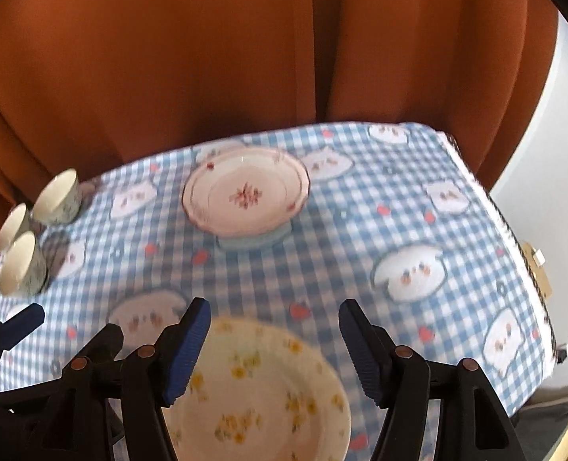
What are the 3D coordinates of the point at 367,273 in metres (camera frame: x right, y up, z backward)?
(0.102, -0.051, -0.280)

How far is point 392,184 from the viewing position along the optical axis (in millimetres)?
369

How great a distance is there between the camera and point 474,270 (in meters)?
0.27

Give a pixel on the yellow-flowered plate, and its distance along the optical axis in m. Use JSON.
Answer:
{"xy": [263, 404], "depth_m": 0.183}

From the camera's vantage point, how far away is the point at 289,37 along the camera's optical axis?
0.945ft

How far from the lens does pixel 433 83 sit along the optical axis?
15.36 inches

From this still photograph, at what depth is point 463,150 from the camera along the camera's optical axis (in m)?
0.41

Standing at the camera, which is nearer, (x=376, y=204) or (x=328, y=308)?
(x=328, y=308)

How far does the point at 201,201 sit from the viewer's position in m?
0.33

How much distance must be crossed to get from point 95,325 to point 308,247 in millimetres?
309

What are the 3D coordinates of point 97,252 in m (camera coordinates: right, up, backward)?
(-0.295, -0.032, -0.303)

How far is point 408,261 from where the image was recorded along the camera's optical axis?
287 millimetres

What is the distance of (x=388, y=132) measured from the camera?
0.44 m

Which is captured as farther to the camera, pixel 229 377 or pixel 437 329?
pixel 437 329

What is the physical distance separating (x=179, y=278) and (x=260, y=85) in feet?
1.08

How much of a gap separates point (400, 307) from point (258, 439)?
210 millimetres

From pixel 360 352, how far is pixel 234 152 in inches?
13.88

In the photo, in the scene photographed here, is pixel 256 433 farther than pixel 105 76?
No
